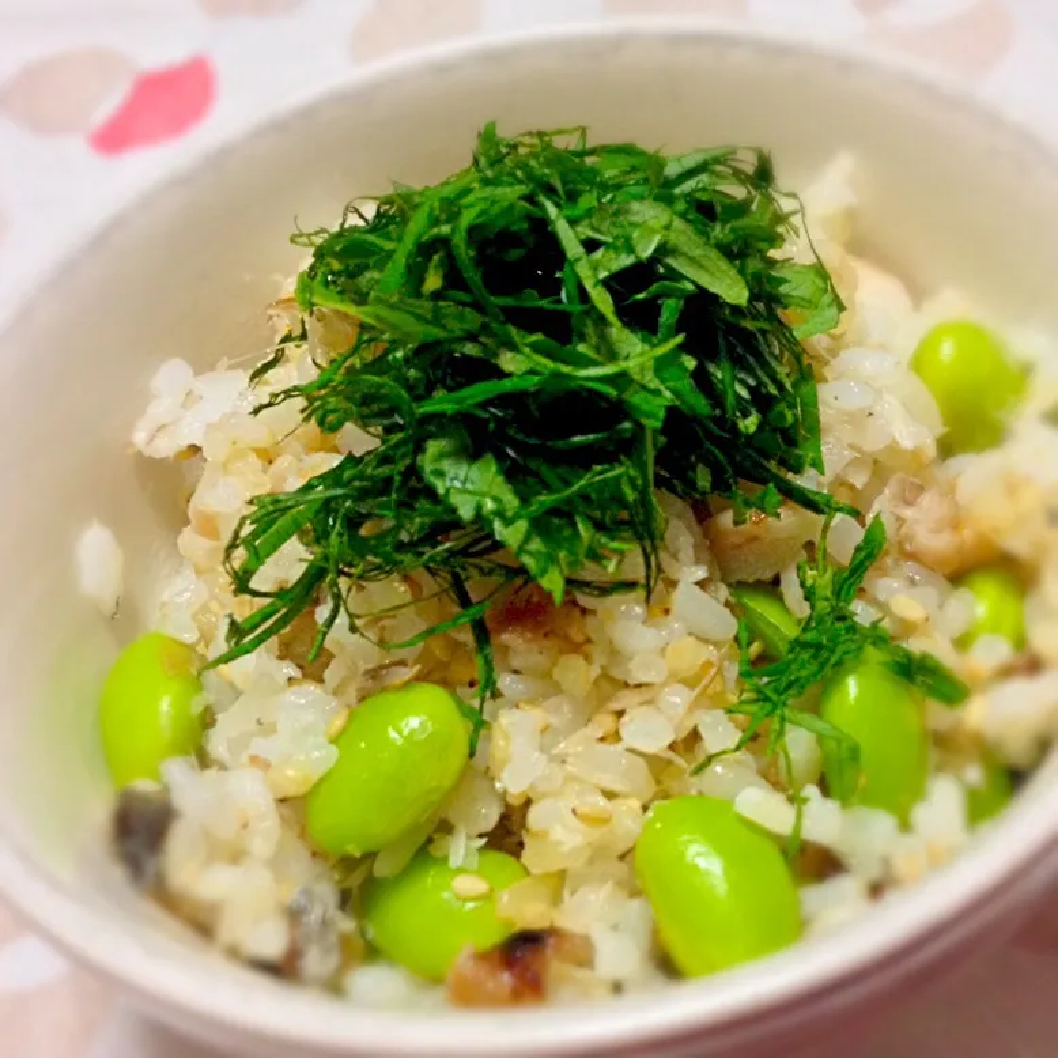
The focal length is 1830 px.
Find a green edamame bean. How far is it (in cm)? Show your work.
Position in the image: (714, 885)
Edge pixels: (660, 801), (759, 956)
Apparent span = √((759 − 660)² + (956 − 801)²) = 184 px
True span ≈ 1.5 cm
Depth = focal length × true span / apparent span = 1830 × 1.5 / 184 = 14.9 cm
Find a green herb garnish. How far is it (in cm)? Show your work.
Position in the image: (547, 376)
Edge pixels: (231, 566), (792, 223)
Apparent span = √((792 − 231)² + (566 − 223)²) = 658 px
True span ≈ 6.1 cm
Depth = focal length × true span / apparent span = 1830 × 6.1 / 658 = 17.0 cm
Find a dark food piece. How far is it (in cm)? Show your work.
Position in the image: (516, 968)
Edge pixels: (449, 993), (590, 943)
Apparent span = √((590 − 449)² + (993 − 943)²) = 150 px
True span ≈ 1.2 cm
Depth = focal length × true span / apparent span = 1830 × 1.2 / 150 = 14.6 cm
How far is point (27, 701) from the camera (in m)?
0.172
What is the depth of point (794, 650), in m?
0.163
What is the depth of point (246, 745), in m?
0.170
